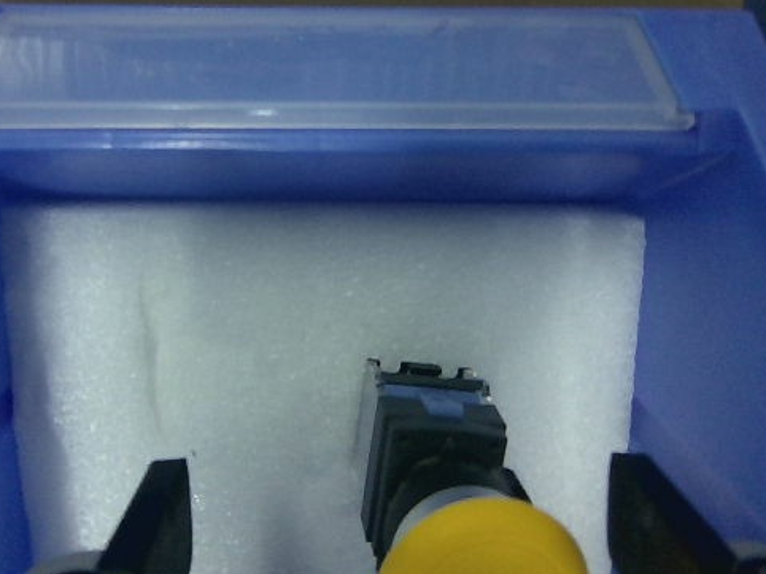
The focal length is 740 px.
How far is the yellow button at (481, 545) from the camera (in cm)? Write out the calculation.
Real size ≈ 3.3 cm
Endpoints: (393, 545), (577, 545)
Size in the image = 577 - 393 = 184 px
Distance = focal length * real size / size in the image = 740 * 3.3 / 184 = 13.3 cm
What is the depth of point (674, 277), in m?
0.180
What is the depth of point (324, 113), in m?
0.154
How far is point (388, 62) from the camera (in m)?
0.160
